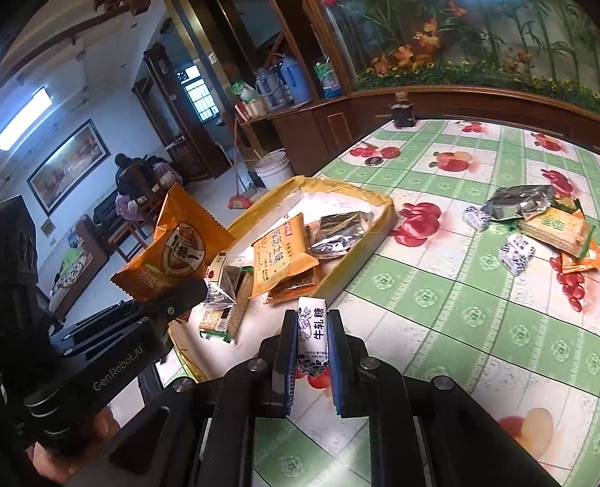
Camera-wise, the orange biscuit packet at (280, 255) or the desk at (443, 298), which is closer?
a: the orange biscuit packet
b: the desk
b
Given the silver foil pack at (339, 231) and the white milk-candy wrapper at (312, 322), return the one closer to the camera.
a: the white milk-candy wrapper
b: the silver foil pack
a
What distance is the dark jar at (402, 114) from the camera at?
a: 12 cm
b: 107 cm
c: 25 cm
d: 52 cm
d
Which lies at a shorter distance from the camera: point (217, 57) or point (468, 81)?
a: point (468, 81)
b: point (217, 57)
a
